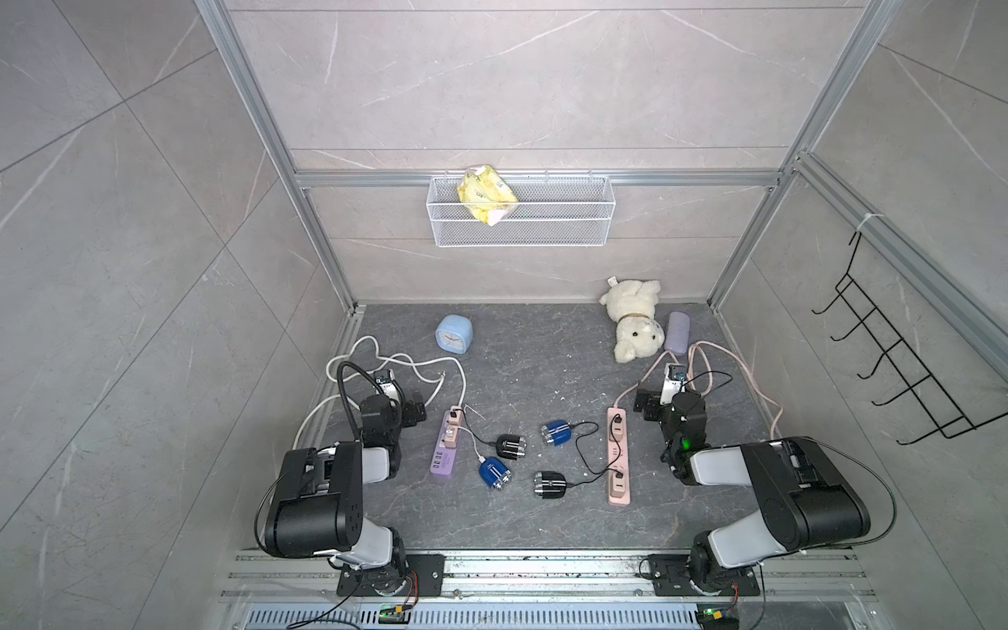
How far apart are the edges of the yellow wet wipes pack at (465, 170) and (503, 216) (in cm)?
13.7
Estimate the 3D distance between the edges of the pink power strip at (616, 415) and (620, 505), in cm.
19.1
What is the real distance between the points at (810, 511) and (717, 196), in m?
0.810
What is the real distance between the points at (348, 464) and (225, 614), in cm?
53.5
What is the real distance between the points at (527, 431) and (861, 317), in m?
0.730
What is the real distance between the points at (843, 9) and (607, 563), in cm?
114.4
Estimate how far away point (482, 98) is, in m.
0.810
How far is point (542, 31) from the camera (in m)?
0.718
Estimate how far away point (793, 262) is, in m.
0.946
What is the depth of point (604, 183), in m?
0.932
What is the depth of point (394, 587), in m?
0.703
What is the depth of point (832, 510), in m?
0.448
